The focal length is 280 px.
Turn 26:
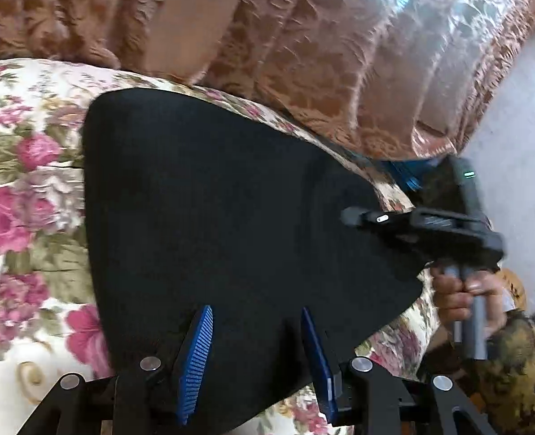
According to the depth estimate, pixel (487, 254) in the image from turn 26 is 214 millimeters from the camera.
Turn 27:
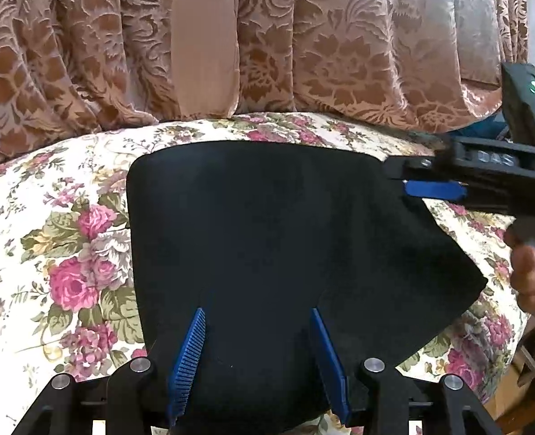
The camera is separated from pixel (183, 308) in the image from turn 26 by 148 millimeters.
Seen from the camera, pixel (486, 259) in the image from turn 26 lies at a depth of 219 millimeters.
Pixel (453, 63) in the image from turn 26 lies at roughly 542 millimeters from the camera.
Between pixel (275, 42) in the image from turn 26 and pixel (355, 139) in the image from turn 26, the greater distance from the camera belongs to pixel (355, 139) in the image from turn 26.
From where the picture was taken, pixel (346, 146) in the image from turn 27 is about 525 millimeters away.
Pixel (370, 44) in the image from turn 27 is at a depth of 443 millimeters.
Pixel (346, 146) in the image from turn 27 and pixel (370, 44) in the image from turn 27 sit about 224 millimeters from each other.
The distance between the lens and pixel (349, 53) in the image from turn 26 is 478 millimeters.
